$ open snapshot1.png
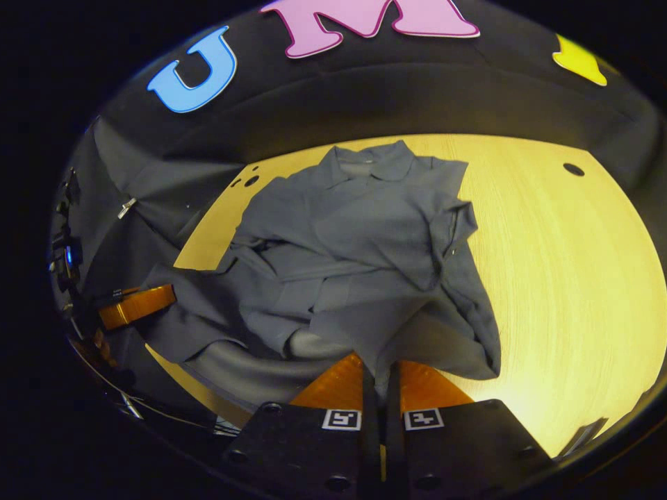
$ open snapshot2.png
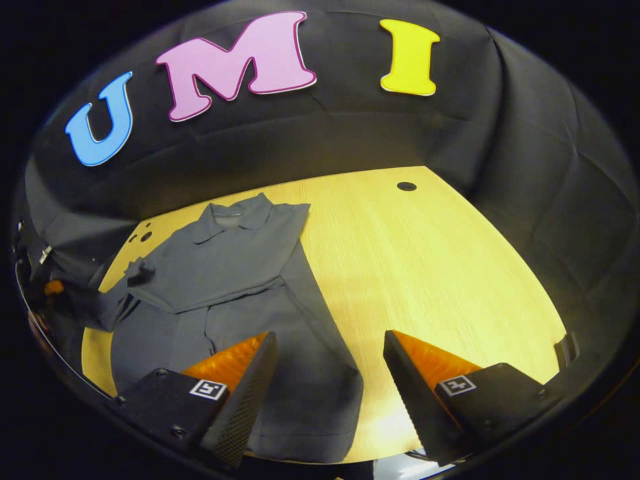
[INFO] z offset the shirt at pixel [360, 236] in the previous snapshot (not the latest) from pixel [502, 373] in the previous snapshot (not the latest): 117 mm
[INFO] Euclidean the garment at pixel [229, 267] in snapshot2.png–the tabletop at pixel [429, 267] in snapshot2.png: 371 mm
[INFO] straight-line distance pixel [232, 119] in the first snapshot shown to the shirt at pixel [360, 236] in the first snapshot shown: 566 mm
